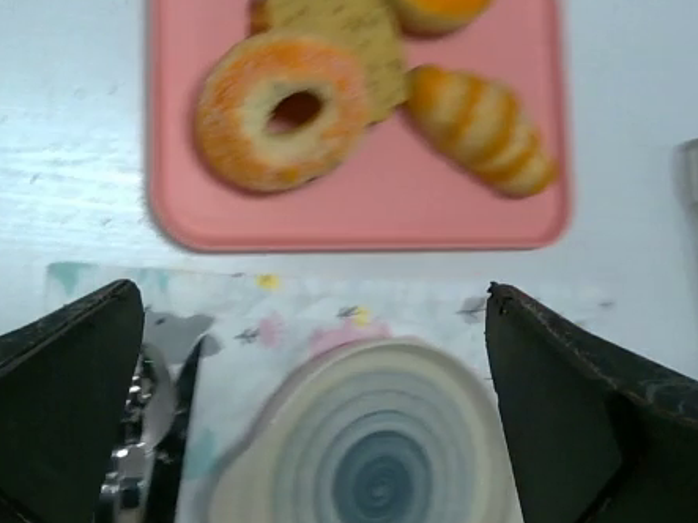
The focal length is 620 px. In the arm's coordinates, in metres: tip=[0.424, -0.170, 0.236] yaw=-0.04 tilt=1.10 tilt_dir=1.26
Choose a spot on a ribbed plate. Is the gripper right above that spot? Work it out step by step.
Ribbed plate: at (254, 443)
Spot straight below the gripper: (144, 310)
Gap right in the picture ≈ 0.061 m
Gap up in the picture ≈ -0.074 m
Picture right, in the arm's axes = (cos(yaw), sin(yaw)) = (cos(-0.04), sin(-0.04)) = (0.999, -0.040)
Picture up, in the arm's axes = (-sin(yaw), cos(yaw)) = (0.040, 0.999)
Move = gap right × picture right + gap up × picture up = 0.061 × (0.999, -0.040) + (-0.074) × (0.040, 0.999) = (0.058, -0.076) m
Target = tip + move = (0.424, -0.170) + (0.058, -0.076) = (0.482, -0.246) m
Distance to move = √(0.058² + (-0.076)²) = 0.096 m
Lined up (within 0.02 m)? 0.096 ≥ 0.02, so no
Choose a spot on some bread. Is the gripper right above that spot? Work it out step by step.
Bread: at (482, 128)
Spot straight below the gripper: (144, 310)
Gap right in the picture ≈ 0.199 m
Gap up in the picture ≈ 0.117 m
Picture right, in the arm's axes = (cos(yaw), sin(yaw)) = (cos(-0.04), sin(-0.04)) = (0.999, -0.040)
Picture up, in the arm's axes = (-sin(yaw), cos(yaw)) = (0.040, 0.999)
Move = gap right × picture right + gap up × picture up = 0.199 × (0.999, -0.040) + 0.117 × (0.040, 0.999) = (0.203, 0.109) m
Target = tip + move = (0.424, -0.170) + (0.203, 0.109) = (0.627, -0.061) m
Distance to move = √(0.203² + 0.109²) = 0.230 m
Lined up (within 0.02 m)? 0.230 ≥ 0.02, so no
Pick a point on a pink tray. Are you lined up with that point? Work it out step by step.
Pink tray: at (189, 33)
Spot straight below the gripper: (144, 310)
Gap right in the picture ≈ 0.017 m
Gap up in the picture ≈ 0.160 m
Picture right, in the arm's axes = (cos(yaw), sin(yaw)) = (cos(-0.04), sin(-0.04)) = (0.999, -0.040)
Picture up, in the arm's axes = (-sin(yaw), cos(yaw)) = (0.040, 0.999)
Move = gap right × picture right + gap up × picture up = 0.017 × (0.999, -0.040) + 0.160 × (0.040, 0.999) = (0.023, 0.159) m
Target = tip + move = (0.424, -0.170) + (0.023, 0.159) = (0.447, -0.011) m
Distance to move = √(0.023² + 0.159²) = 0.161 m
Lined up (within 0.02 m)? 0.161 ≥ 0.02, so no
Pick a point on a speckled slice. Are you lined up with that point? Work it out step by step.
Speckled slice: at (322, 10)
Spot straight below the gripper: (144, 310)
Gap right in the picture ≈ 0.089 m
Gap up in the picture ≈ 0.179 m
Picture right, in the arm's axes = (cos(yaw), sin(yaw)) = (cos(-0.04), sin(-0.04)) = (0.999, -0.040)
Picture up, in the arm's axes = (-sin(yaw), cos(yaw)) = (0.040, 0.999)
Move = gap right × picture right + gap up × picture up = 0.089 × (0.999, -0.040) + 0.179 × (0.040, 0.999) = (0.096, 0.175) m
Target = tip + move = (0.424, -0.170) + (0.096, 0.175) = (0.520, 0.005) m
Distance to move = √(0.096² + 0.175²) = 0.200 m
Lined up (within 0.02 m)? 0.200 ≥ 0.02, so no
